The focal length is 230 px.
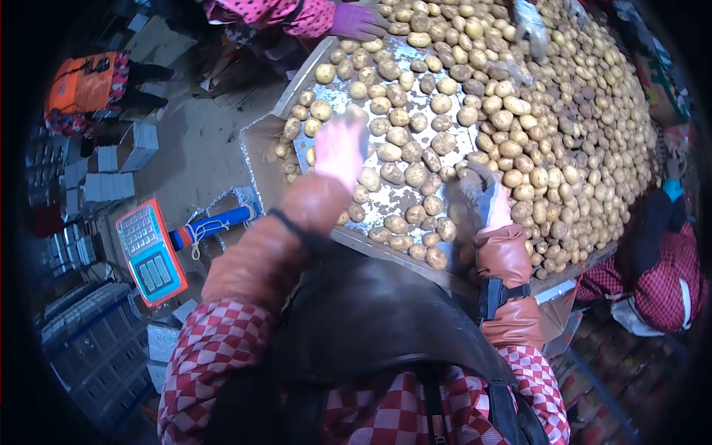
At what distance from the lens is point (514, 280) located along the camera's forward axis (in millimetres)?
316

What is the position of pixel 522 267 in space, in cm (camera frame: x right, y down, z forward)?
(25.0, 7.4, 31.2)

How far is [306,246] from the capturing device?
1.111ft

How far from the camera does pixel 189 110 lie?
50.52 inches

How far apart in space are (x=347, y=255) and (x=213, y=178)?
149.7 centimetres

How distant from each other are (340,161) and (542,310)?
38.88 inches

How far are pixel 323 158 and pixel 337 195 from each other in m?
0.07

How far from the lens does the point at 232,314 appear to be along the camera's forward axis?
0.20 meters

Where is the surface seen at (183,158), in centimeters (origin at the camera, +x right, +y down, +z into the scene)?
(-158.4, -53.7, 137.7)

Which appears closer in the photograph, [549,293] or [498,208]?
[498,208]

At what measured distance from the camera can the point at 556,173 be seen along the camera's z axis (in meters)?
0.41

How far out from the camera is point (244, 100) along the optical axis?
3.995 feet

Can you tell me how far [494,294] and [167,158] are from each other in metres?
2.45

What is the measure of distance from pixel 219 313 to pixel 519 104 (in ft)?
2.12

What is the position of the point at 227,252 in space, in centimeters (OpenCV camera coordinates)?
(-20.2, 4.3, 27.3)

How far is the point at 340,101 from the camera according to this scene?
485 millimetres

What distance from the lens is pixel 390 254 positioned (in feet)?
1.66

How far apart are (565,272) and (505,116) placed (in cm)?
52.0

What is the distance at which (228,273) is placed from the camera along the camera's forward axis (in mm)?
243
